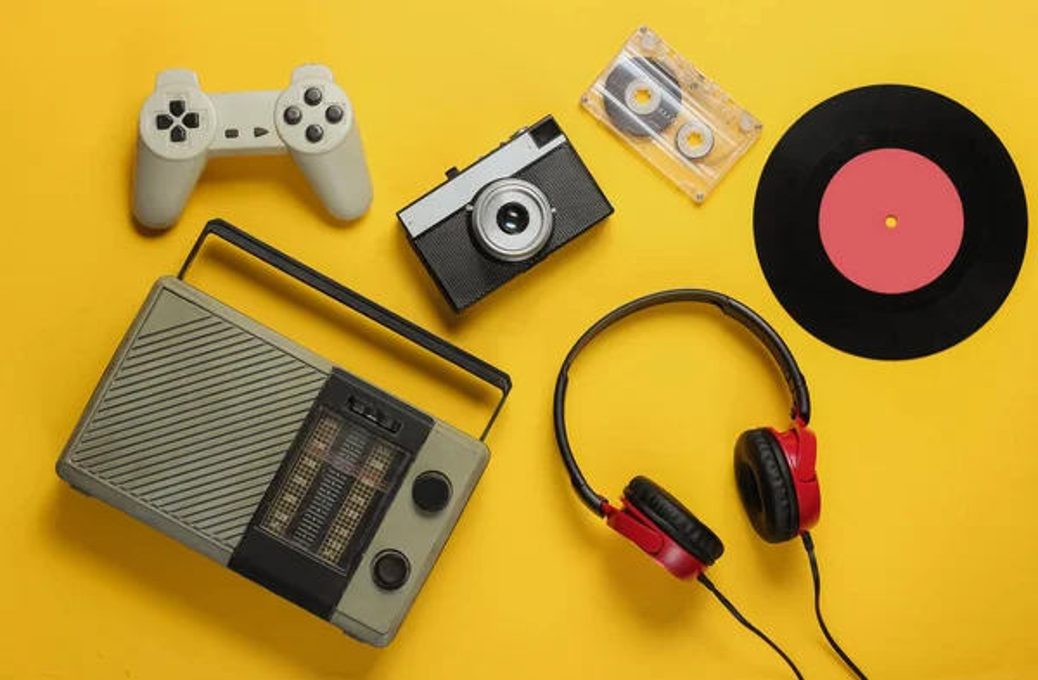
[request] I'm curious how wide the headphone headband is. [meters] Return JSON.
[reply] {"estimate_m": 0.147}
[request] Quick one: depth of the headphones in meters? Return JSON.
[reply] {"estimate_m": 1.041}
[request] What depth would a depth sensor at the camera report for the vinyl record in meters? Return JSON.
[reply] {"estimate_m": 1.109}
